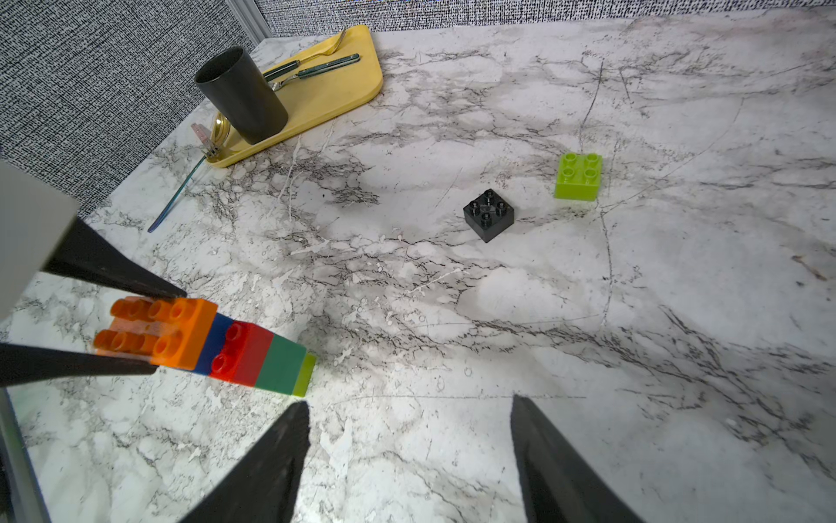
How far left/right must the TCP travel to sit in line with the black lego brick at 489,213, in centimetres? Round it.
7 cm right
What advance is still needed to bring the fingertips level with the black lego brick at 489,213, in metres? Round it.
Approx. 0.18 m
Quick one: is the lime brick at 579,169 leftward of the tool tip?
No
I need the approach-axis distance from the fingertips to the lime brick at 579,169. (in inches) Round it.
Approx. 8 in
